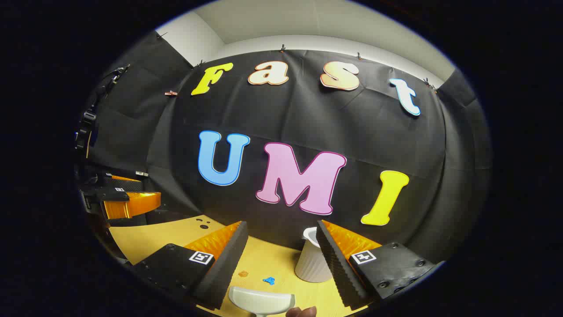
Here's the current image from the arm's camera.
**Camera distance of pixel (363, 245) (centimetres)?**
It's about 7.2 cm away.

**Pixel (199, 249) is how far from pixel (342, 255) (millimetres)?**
That's roughly 109 mm.

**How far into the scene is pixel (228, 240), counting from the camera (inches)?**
Approximately 3.7 in.

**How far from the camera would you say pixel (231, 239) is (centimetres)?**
Somewhere near 9.7 cm.

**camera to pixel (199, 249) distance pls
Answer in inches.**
Maybe 2.7 in.

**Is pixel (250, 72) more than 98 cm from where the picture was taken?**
no

